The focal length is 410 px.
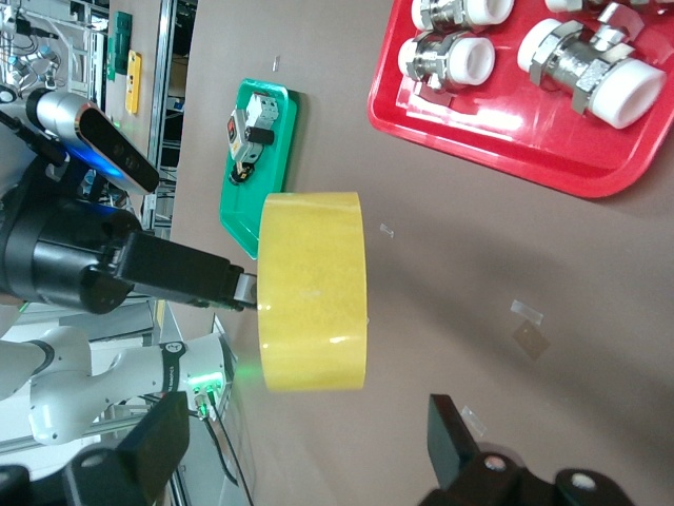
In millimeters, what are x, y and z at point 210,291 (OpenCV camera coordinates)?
(-82, 23, 257)

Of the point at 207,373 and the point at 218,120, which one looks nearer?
the point at 207,373

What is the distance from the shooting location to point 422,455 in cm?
47.4

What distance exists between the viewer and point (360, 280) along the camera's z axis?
0.216 metres

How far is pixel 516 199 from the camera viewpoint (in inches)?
14.95

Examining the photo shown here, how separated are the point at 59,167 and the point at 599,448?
18.51 inches

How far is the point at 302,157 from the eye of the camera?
0.716 metres

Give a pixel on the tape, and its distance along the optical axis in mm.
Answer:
[313,290], 215 mm

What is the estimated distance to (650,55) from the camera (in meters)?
0.288

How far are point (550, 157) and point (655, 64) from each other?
90 mm

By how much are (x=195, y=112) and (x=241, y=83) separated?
1.563ft

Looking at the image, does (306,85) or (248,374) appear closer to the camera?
(306,85)

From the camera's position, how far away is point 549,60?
12.14 inches

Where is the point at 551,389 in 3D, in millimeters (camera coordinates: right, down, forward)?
(184, 117, 351)

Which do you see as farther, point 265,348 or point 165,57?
point 165,57

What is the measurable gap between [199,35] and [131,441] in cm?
140.0

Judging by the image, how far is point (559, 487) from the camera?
0.096 metres

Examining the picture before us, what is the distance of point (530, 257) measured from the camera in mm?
369
